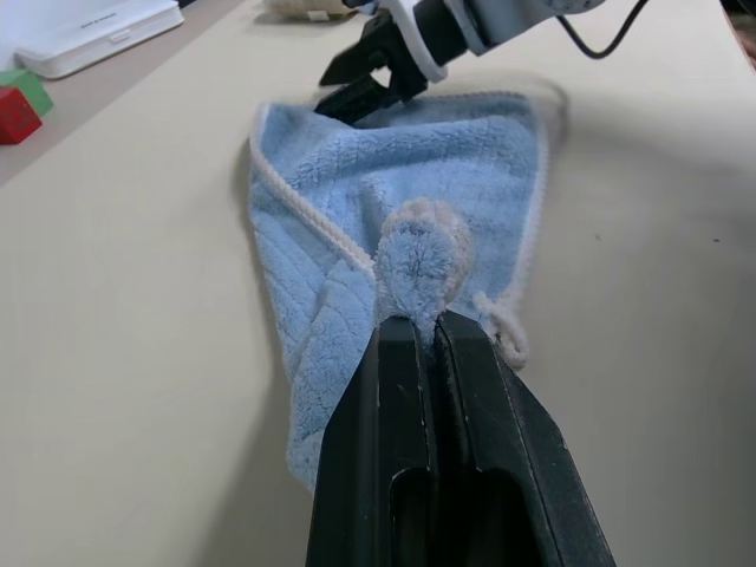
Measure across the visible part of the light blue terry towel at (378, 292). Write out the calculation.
Actual size ≈ 12.8 cm
Endpoints: (271, 298), (524, 285)
Apparent size = √((524 - 271)² + (298 - 285)²) = 253 px
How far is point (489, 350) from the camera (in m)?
0.076
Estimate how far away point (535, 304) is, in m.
0.223
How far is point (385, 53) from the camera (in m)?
0.329
